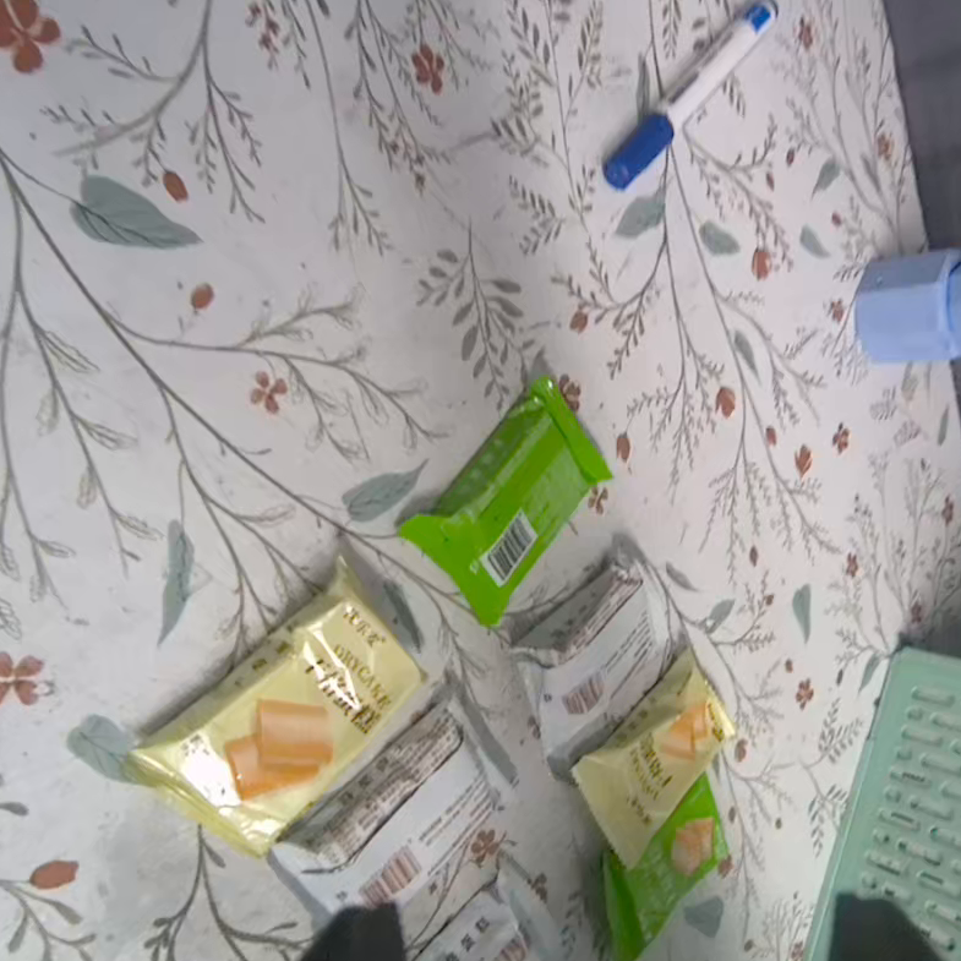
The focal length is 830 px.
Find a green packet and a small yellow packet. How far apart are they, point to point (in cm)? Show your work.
Green packet: at (538, 464), depth ≈ 32.6 cm
Small yellow packet: at (260, 744), depth ≈ 25.3 cm
Gap in the image plane ≈ 11.4 cm
Depth gap = 32.6 - 25.3 = 7.3 cm
Distance = sqrt(gap in the image plane^2 + depth gap^2) = sqrt(11.4^2 + 7.3^2) = 13.5 cm
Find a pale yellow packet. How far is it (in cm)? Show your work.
Pixel: (635, 775)
Edge pixels: (598, 821), (718, 697)
Size in the image = sqrt((718 - 598)^2 + (821 - 697)^2) = 173 px
Physical size ≈ 8.1 cm
Depth = focal length * physical size / size in the image = 830 * 8.1 / 173 = 38.9 cm
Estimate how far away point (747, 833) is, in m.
0.45
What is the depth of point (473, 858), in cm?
33.0
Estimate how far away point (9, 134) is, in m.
0.22
